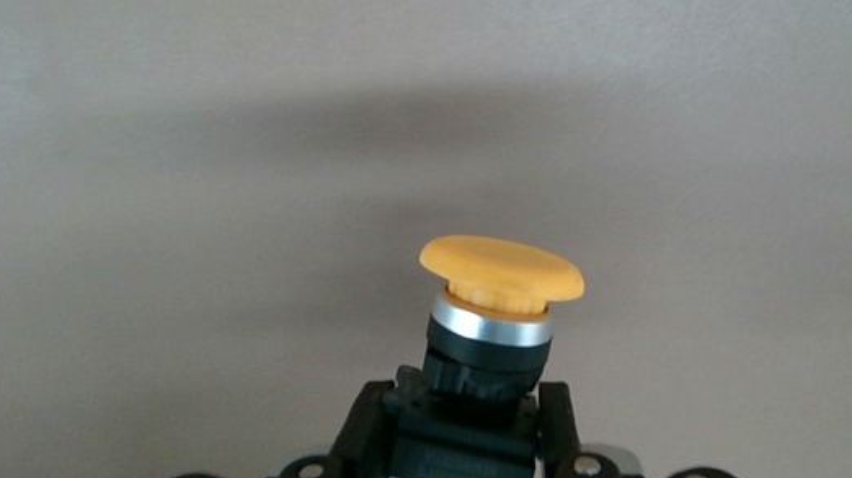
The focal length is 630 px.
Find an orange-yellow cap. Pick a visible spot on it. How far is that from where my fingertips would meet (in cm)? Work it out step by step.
Where the fingertips would meet: at (465, 415), depth ≈ 16.4 cm
Orange-yellow cap: at (511, 279), depth ≈ 14.2 cm
Ahead = object depth - fingertip depth = 14.2 - 16.4 = -2.2 cm
Right of the fingertips ≈ 1.2 cm
Down from the fingertips ≈ -3.9 cm
Total distance = √(ahead² + right² + down²) = √((-2.2)² + 1.2² + (-3.9)²) = 4.6 cm
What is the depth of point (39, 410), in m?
0.318
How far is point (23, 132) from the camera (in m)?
0.291
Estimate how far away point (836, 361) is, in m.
0.300
